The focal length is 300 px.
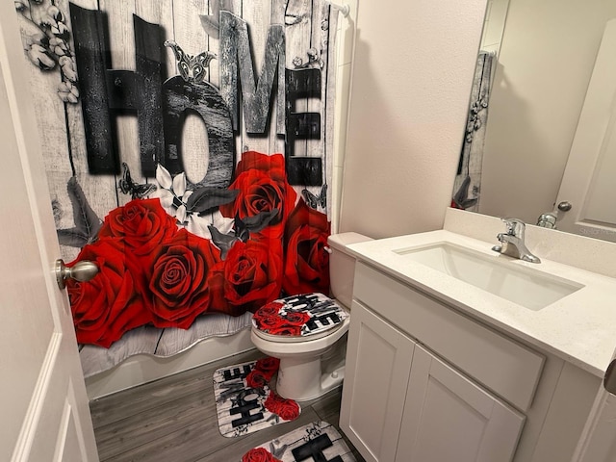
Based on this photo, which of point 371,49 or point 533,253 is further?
point 371,49

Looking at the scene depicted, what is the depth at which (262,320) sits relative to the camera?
1348 millimetres

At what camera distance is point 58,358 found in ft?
1.66

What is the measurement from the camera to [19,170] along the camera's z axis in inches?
17.3

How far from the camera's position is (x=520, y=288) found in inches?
36.9

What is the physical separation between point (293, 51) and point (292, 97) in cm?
21

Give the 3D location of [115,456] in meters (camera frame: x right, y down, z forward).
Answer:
(-0.75, 0.88, 1.17)

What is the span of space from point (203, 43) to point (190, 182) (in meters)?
0.57

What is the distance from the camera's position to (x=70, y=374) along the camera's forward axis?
58 cm

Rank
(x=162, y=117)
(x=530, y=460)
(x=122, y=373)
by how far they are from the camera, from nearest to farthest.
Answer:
(x=530, y=460) → (x=162, y=117) → (x=122, y=373)

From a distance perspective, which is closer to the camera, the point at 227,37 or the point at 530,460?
the point at 530,460

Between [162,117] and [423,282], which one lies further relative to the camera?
[162,117]

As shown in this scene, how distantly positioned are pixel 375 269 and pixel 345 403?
2.00ft

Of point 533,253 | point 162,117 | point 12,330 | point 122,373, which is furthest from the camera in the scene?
point 122,373

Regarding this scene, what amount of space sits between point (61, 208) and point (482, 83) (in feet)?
5.41

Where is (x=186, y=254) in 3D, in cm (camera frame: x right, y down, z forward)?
(-57, 11, 141)

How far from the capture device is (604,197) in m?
0.87

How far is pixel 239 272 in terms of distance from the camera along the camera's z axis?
62.0 inches

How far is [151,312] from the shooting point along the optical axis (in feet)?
4.55

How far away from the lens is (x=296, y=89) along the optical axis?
4.87ft

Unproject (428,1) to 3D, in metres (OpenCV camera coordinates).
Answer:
(0.49, -0.92, 1.20)

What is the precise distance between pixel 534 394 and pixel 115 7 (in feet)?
5.46

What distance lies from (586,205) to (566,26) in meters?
0.55
